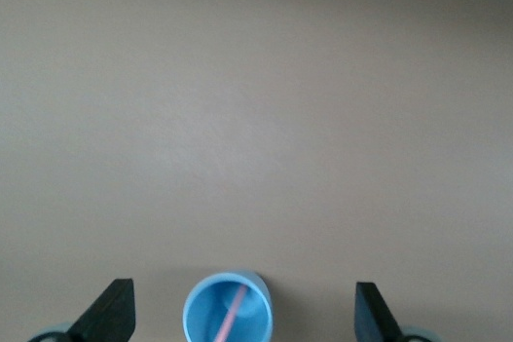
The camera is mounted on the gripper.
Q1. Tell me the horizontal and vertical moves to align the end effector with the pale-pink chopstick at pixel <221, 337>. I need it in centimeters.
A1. 3.3 cm left, then 11.9 cm down.

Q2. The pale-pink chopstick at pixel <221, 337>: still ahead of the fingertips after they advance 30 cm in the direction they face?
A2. No.

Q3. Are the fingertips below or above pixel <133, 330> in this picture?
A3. Above.

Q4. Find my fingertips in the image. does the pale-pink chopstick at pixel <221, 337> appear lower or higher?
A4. Lower.

